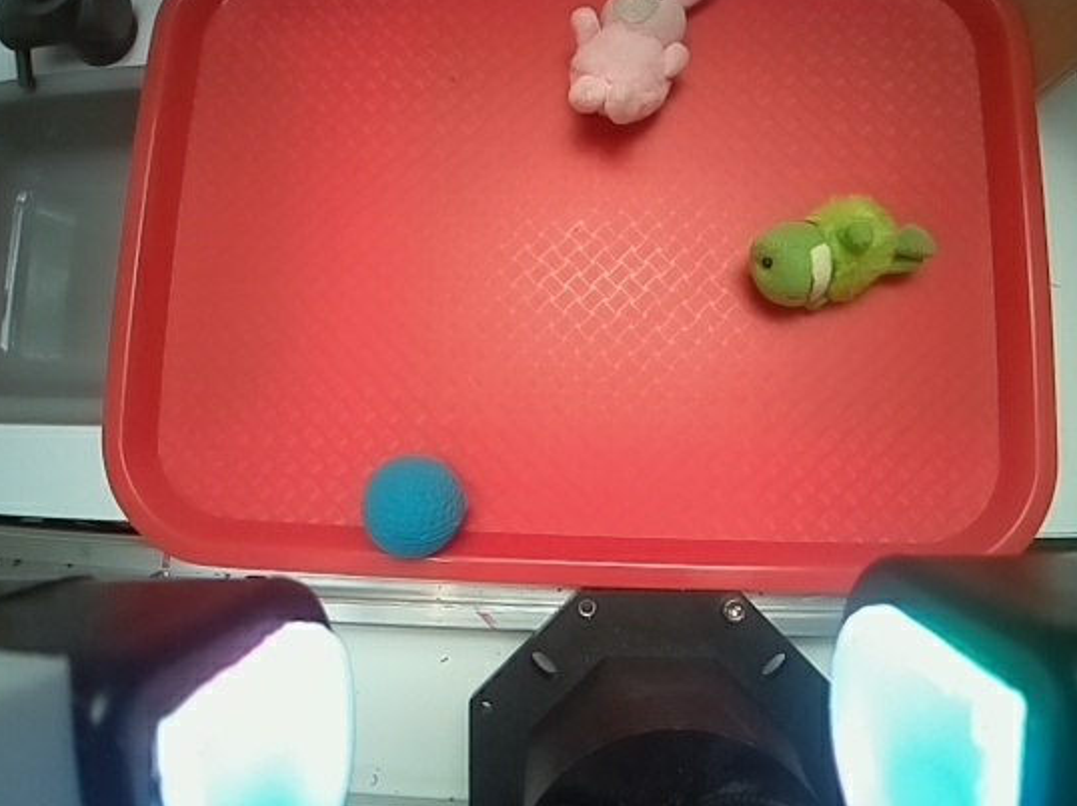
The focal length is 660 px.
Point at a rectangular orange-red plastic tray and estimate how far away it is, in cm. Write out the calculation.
Pixel: (317, 195)
Opposite edges: (125, 241), (1045, 263)
Size in the image = sqrt((1045 - 125)**2 + (263 - 241)**2) = 920 px
True size ~ 41.6 cm
Distance = focal length * true size / size in the image = 660 * 41.6 / 920 = 29.8 cm
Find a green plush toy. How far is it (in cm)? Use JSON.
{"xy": [831, 255], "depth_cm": 27.8}
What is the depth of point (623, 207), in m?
0.30
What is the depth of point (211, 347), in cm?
29.8
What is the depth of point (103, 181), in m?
0.32
